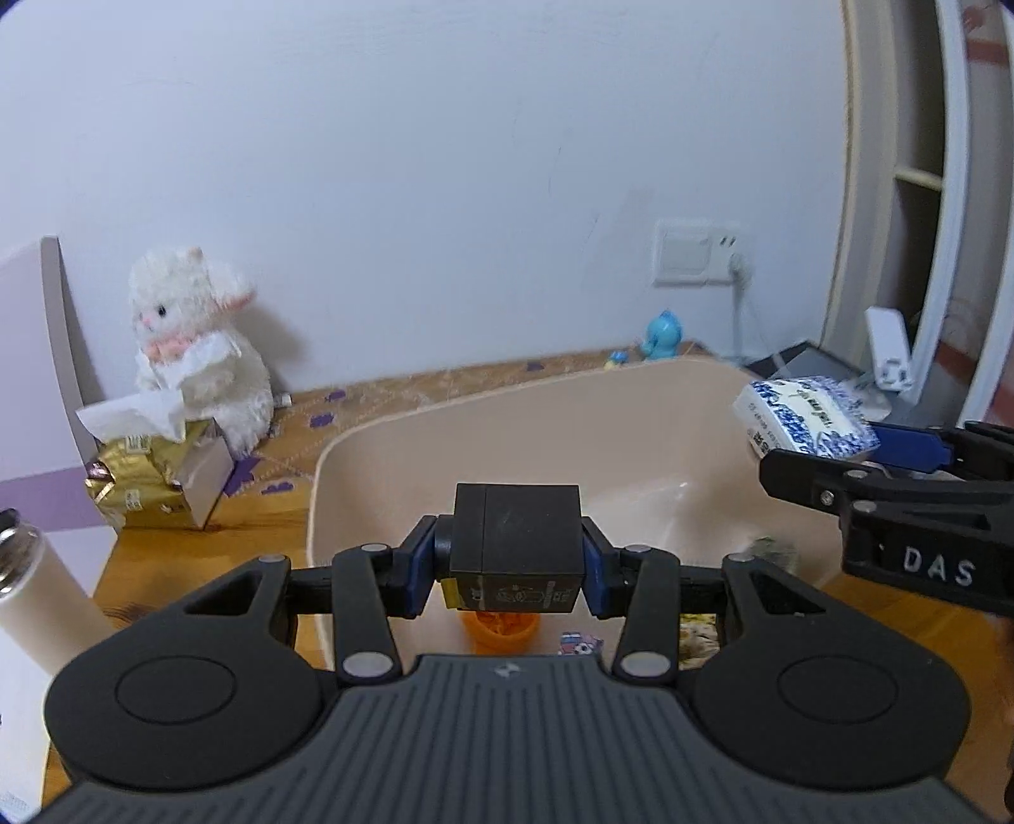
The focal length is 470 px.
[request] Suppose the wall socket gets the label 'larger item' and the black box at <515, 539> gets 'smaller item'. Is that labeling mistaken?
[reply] no
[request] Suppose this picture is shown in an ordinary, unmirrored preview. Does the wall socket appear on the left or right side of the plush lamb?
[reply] right
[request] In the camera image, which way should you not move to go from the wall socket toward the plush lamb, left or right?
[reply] right
